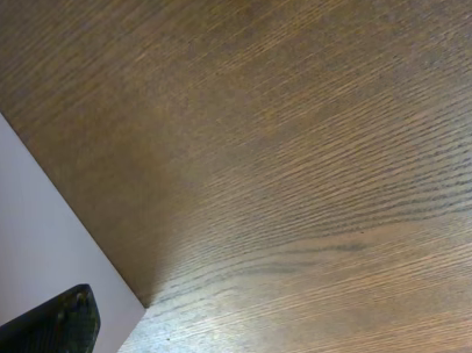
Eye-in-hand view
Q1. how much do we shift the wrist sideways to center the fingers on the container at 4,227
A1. It's 17.6 centimeters left.

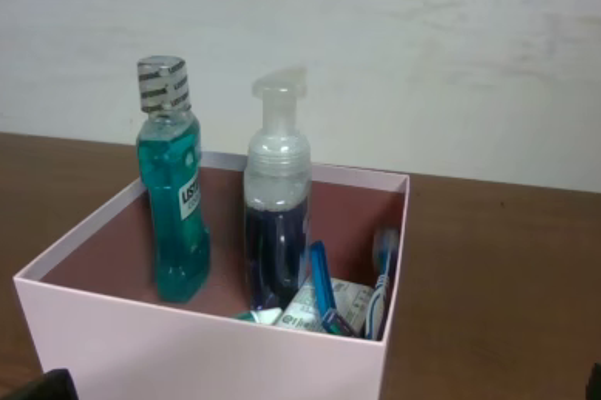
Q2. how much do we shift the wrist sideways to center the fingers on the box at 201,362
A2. It's 6.0 centimeters left.

